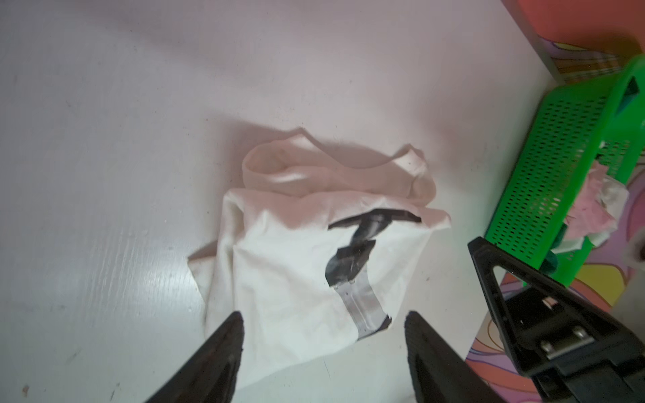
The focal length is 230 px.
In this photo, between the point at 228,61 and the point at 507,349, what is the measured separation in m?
0.303

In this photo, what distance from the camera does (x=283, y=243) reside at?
0.607ft

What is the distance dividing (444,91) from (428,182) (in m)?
0.109

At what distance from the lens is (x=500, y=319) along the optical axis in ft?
0.610

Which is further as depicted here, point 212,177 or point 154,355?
point 154,355

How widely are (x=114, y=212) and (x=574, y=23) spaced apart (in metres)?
0.603

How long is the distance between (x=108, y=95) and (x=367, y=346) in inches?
16.66

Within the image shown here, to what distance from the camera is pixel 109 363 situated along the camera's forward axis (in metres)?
0.194

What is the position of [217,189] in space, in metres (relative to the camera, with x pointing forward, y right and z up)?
(0.193, -0.090, 0.007)

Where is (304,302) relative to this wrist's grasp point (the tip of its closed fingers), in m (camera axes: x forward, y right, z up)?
(0.146, -0.020, -0.052)

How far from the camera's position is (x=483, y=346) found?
2.090 ft

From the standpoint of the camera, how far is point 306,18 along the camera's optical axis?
0.613 ft

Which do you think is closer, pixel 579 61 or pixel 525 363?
pixel 525 363

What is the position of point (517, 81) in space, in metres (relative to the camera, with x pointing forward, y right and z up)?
(0.351, 0.302, 0.171)

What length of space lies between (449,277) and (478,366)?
41.8cm

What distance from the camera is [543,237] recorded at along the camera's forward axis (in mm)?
356

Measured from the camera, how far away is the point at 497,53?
0.311 m

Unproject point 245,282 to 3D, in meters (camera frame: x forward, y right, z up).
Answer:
(0.197, -0.068, -0.069)

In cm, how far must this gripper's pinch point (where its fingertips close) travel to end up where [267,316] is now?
14.6

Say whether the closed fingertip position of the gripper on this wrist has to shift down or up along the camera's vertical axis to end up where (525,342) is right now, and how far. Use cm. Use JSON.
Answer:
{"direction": "down", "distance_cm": 5.2}

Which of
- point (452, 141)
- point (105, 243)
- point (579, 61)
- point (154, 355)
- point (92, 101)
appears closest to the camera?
point (92, 101)

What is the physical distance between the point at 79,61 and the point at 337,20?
18.5 cm

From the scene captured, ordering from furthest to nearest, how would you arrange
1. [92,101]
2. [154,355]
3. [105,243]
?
[154,355] > [105,243] > [92,101]

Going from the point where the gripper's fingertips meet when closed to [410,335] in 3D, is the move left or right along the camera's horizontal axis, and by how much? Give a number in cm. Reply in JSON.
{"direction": "right", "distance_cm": 3.5}

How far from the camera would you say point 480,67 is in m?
0.303

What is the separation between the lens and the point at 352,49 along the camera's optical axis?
0.697ft

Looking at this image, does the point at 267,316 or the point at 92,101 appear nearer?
the point at 92,101
